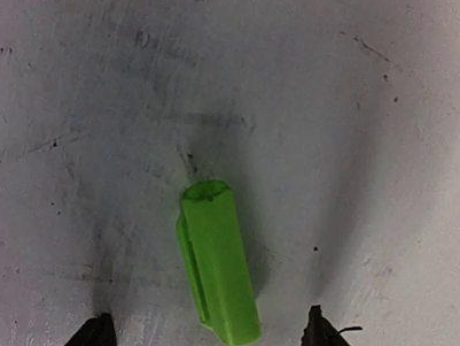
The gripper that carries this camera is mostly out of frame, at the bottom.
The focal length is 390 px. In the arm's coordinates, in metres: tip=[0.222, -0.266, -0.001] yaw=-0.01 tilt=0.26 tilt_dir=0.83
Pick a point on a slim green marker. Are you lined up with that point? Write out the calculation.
Slim green marker: at (212, 247)
Where the gripper would land: (212, 334)
Offset right in the picture ≈ 0.000 m
Offset up in the picture ≈ 0.030 m
Picture right, in the arm's axes = (cos(yaw), sin(yaw)) = (cos(-0.01), sin(-0.01)) = (1.000, -0.010)
Picture up, in the arm's axes = (-sin(yaw), cos(yaw)) = (0.010, 1.000)
Move = offset right × picture right + offset up × picture up = 0.000 × (1.000, -0.010) + 0.030 × (0.010, 1.000) = (0.000, 0.030) m
New position = tip + move = (0.222, -0.266) + (0.000, 0.030) = (0.222, -0.236) m
Length of the move = √(0.000² + 0.030²) = 0.030 m
Lined up (within 0.02 m)? 0.030 ≥ 0.02, so no
